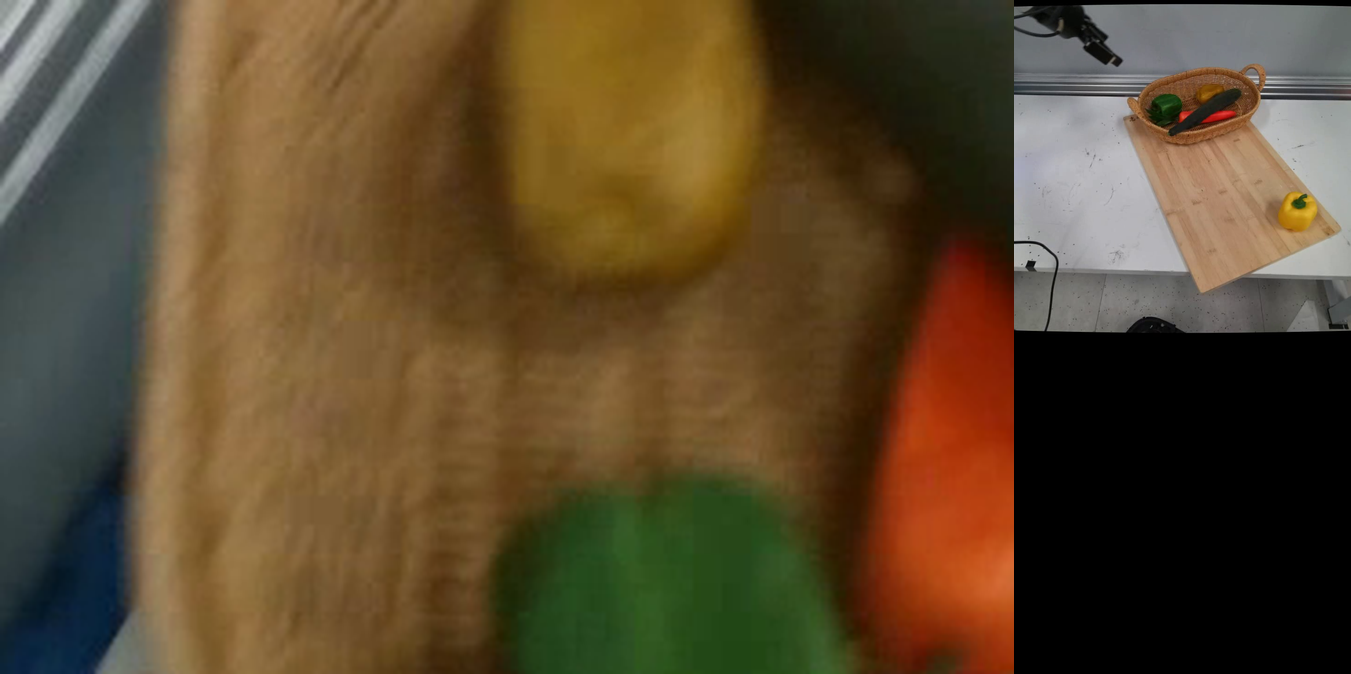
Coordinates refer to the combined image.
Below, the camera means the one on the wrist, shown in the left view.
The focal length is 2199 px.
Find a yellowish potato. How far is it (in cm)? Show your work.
Pixel: (628, 71)
Edges: (492, 87), (765, 70)
Apparent span = √((765 − 492)² + (87 − 70)²) = 274 px
Real span ≈ 5.6 cm
Distance from the camera = focal length × real span / apparent span = 2199 × 5.6 / 274 = 44.9 cm
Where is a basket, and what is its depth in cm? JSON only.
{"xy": [264, 526], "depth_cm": 46.2}
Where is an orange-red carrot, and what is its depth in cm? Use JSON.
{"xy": [975, 508], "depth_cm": 42.6}
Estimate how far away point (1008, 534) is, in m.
0.42
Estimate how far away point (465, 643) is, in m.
0.47
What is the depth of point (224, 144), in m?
0.46
